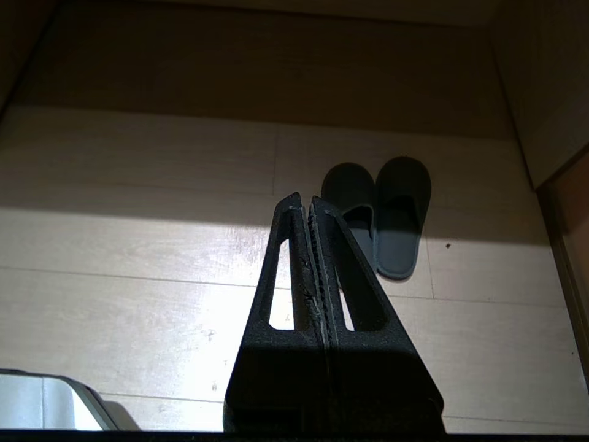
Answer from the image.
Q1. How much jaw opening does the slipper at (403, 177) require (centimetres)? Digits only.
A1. 9.4

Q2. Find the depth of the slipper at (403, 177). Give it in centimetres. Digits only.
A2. 78.3

